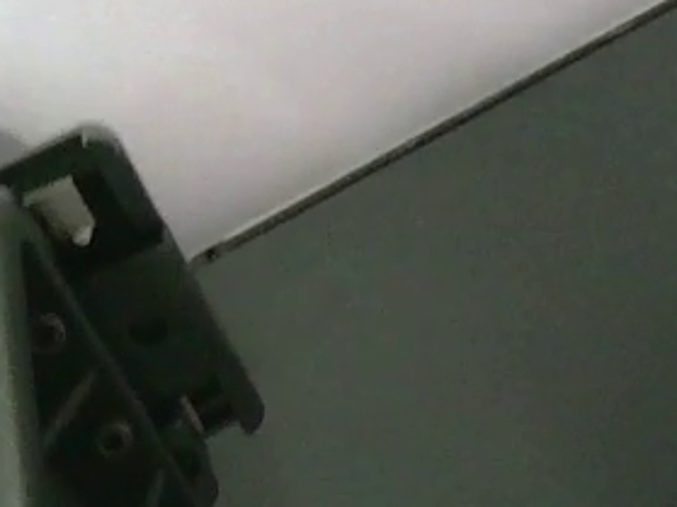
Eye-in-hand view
which one closer to camera, the spot at [13, 214] or the spot at [418, 127]? Tell me briefly.
=> the spot at [13, 214]
which one closer to camera, the spot at [462, 192] or the spot at [166, 355]? Tell me briefly.
=> the spot at [166, 355]
which one closer to camera, the spot at [442, 345] or the spot at [205, 27]? Tell me briefly.
=> the spot at [442, 345]
Give the depth of the spot at [413, 18] relative to the camera. Tell me briefly.
=> Depth: 79.6 centimeters.
Using depth, how far is the spot at [205, 27] from the spot at [413, 18]? Tell me briefly.
=> approx 15.7 centimeters
In three-dimensional space, how far apart are the spot at [462, 192] and the spot at [166, 355]? Tell me briefly.
=> 54.7 centimeters or so.
Estimate, in the real 3D scene, the distance from the spot at [13, 214] to the spot at [442, 345]. Tell me briefly.
=> approx 48.4 centimeters
